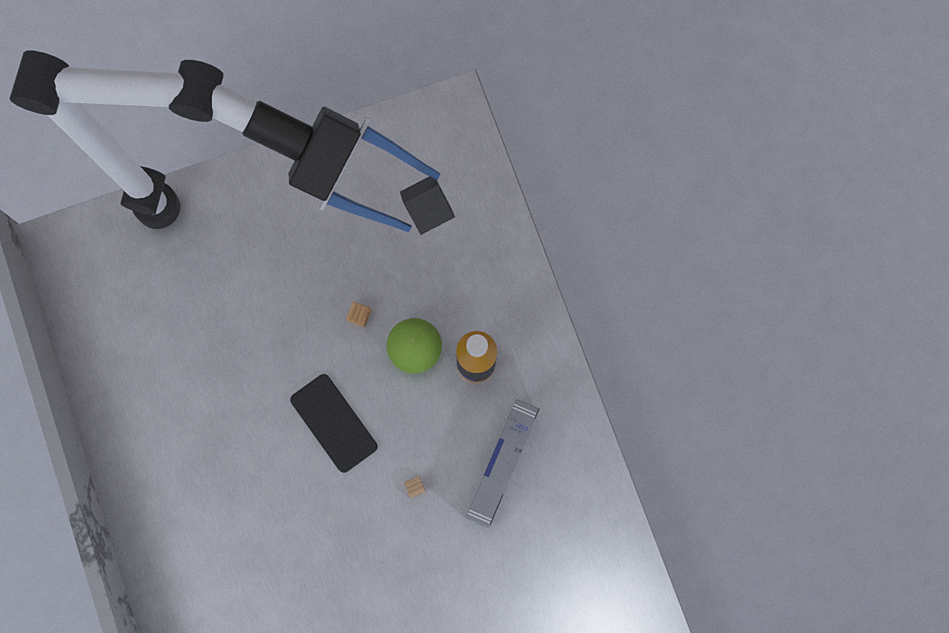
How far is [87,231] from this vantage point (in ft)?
6.577

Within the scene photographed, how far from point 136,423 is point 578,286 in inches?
46.06

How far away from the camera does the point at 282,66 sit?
9.565 ft

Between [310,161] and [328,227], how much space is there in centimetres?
43.3

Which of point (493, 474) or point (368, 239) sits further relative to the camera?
point (368, 239)

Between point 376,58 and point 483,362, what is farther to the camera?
point 376,58

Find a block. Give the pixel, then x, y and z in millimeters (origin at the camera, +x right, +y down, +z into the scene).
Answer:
(414, 487), at (-89, 254, 1908)

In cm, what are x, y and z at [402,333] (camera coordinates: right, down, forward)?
(-10.7, 2.6, 190.3)

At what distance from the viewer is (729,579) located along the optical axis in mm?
2705

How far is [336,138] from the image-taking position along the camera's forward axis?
5.163 feet

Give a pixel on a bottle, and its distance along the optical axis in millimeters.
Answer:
[476,356], 1817 millimeters

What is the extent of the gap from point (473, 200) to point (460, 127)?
0.123 metres

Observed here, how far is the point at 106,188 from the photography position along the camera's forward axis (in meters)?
2.858

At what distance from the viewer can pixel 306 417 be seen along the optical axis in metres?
1.943

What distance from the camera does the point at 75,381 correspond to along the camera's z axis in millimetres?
1960

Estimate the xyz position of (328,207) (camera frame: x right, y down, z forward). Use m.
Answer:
(-0.229, -0.170, 2.015)

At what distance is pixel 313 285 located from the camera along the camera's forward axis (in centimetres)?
199.1

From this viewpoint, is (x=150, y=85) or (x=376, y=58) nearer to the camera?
(x=150, y=85)

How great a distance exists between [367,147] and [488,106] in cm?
20.4
